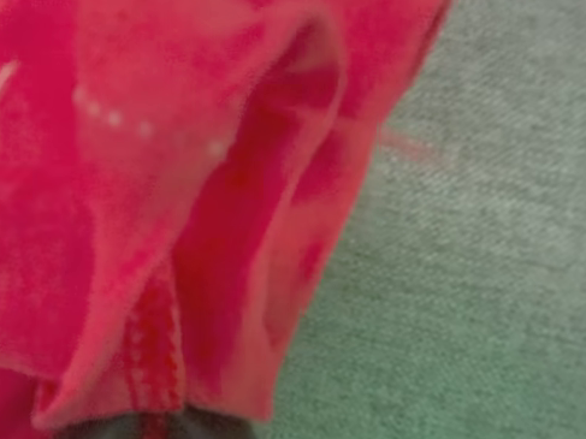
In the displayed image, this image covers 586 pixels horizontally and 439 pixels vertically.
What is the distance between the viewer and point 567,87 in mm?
96

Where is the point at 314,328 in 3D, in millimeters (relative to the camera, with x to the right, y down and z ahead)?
(3, 17, 93)

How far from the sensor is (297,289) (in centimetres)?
9.1

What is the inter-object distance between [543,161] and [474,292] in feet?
0.069

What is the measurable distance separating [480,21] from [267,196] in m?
0.040

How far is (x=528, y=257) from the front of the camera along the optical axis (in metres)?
0.096

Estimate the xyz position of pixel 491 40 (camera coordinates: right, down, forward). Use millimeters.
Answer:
(27, -26, 96)

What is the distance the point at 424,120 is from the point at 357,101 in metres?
0.011

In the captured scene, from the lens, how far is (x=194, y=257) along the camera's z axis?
84 mm

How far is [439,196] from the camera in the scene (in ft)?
0.311

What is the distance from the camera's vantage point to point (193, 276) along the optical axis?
0.275ft

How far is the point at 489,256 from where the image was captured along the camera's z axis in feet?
0.313

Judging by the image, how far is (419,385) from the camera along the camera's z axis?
9.5cm

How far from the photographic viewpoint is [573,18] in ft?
0.317

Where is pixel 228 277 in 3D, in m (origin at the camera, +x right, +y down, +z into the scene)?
(-0.009, 0.008, 0.084)
